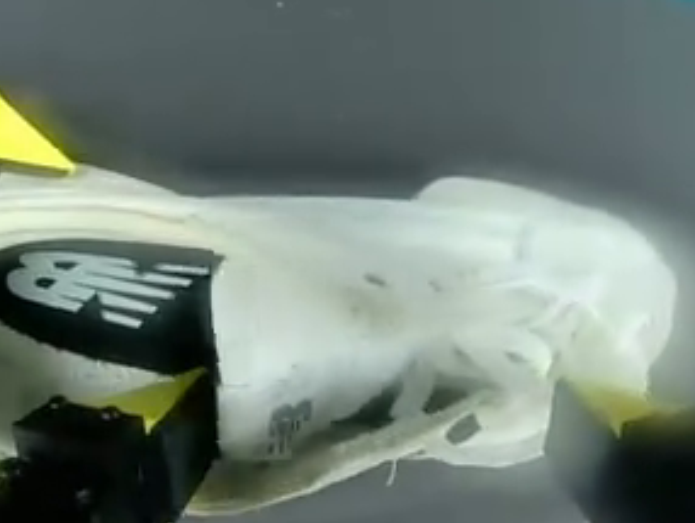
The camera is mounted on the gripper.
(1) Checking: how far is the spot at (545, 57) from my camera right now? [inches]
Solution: 8.4 in
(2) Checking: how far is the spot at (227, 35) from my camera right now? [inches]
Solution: 6.9 in
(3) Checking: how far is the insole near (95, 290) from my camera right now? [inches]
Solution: 5.4 in
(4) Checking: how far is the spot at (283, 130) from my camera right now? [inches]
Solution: 7.3 in
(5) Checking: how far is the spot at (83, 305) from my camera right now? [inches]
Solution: 5.4 in
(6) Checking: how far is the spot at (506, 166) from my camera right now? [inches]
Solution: 8.4 in
